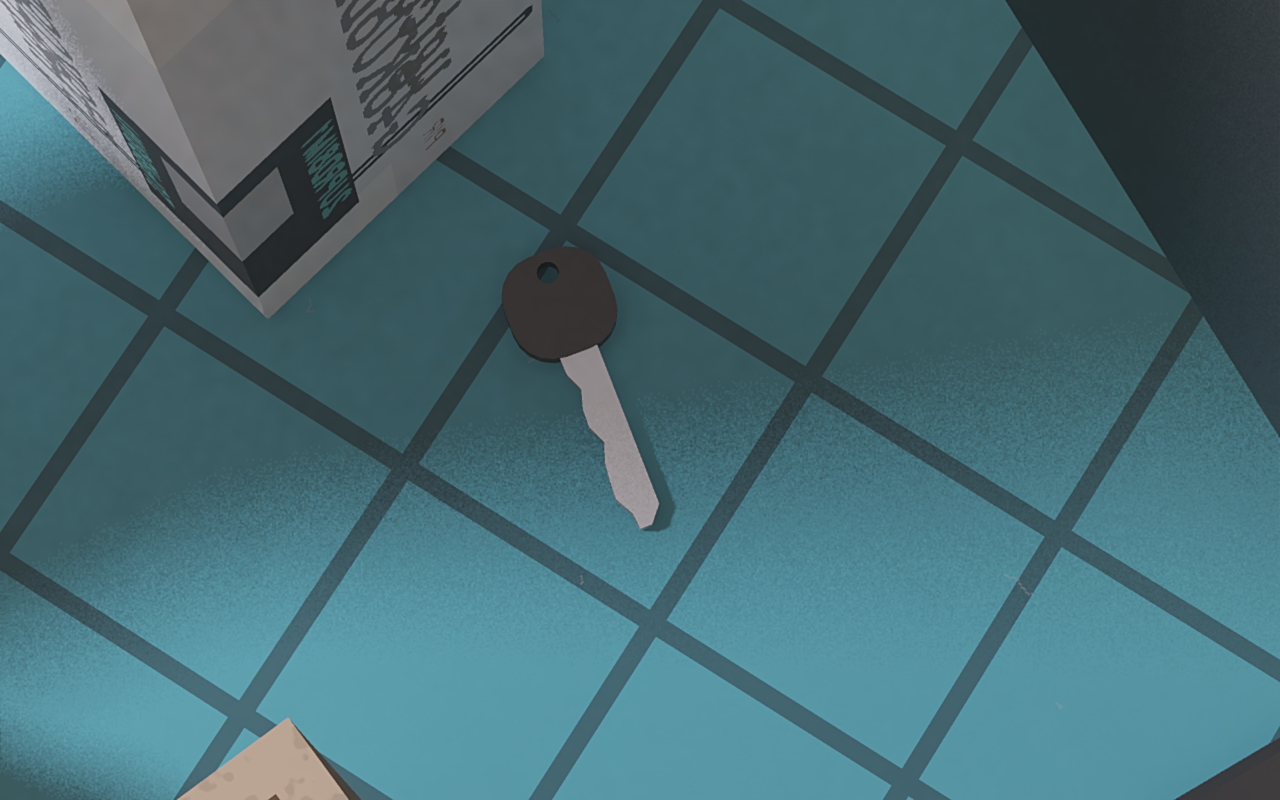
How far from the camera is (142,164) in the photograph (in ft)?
1.768

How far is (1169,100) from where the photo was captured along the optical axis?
0.447 m

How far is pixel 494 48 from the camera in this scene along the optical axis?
1.821 ft

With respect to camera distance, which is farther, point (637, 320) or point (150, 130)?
point (637, 320)

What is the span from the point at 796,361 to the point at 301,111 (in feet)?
0.391

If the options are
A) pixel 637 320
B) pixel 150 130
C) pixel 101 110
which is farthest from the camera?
pixel 637 320

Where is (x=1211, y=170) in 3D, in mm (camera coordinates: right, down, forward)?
(79, -32, 446)

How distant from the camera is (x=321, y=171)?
1.737 ft

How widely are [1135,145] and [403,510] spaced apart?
161 mm

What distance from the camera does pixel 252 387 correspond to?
0.573 m

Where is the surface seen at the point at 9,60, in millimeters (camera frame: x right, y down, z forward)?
(-114, -61, 581)

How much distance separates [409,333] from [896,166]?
0.306 feet

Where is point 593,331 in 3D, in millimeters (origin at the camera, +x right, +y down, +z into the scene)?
(-8, -12, 572)

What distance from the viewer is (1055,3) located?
0.472 metres

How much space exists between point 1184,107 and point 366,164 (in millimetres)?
161

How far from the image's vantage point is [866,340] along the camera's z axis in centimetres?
57.6

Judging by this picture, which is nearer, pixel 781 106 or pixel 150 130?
pixel 150 130

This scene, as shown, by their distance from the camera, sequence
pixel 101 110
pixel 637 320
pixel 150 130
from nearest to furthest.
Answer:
pixel 150 130 < pixel 101 110 < pixel 637 320

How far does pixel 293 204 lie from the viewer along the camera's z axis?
531 millimetres

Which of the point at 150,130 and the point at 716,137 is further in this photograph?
the point at 716,137

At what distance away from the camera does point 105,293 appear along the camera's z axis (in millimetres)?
576

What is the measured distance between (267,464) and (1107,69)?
7.10 inches

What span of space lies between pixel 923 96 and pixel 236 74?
0.553 feet
